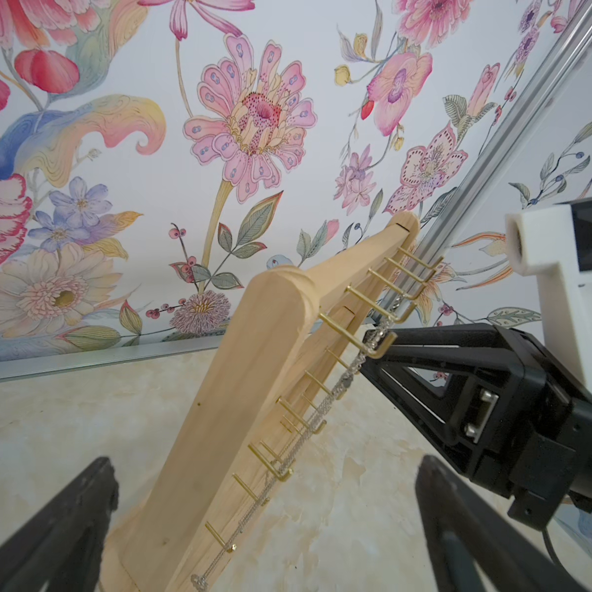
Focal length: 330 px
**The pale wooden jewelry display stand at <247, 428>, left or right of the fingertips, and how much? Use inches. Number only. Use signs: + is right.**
-0.3

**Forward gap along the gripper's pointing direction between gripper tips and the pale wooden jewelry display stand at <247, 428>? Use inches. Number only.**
1.1

